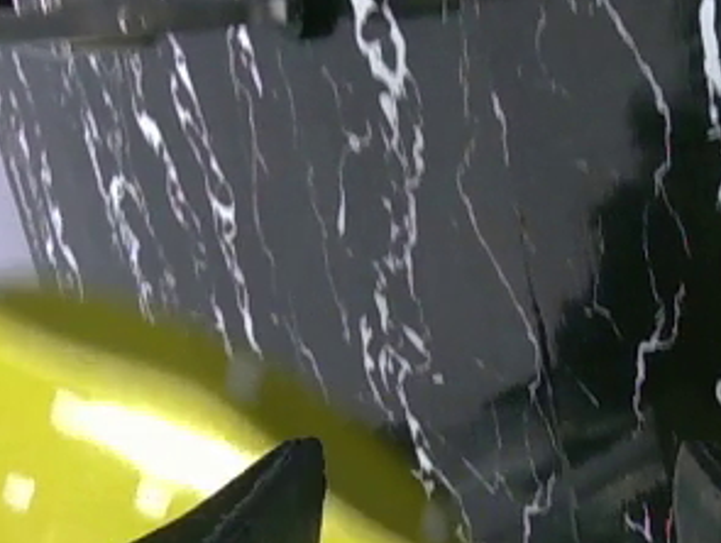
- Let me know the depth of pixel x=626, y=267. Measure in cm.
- It's about 24.0 centimetres away.
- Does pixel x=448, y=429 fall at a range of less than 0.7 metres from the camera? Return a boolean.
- True
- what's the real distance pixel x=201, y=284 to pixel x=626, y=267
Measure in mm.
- Approximately 296 millimetres.
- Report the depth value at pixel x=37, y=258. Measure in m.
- About 0.768 metres.
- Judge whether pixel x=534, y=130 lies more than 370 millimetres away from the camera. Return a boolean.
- False
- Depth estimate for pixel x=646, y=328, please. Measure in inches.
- Estimated at 9.4 inches.
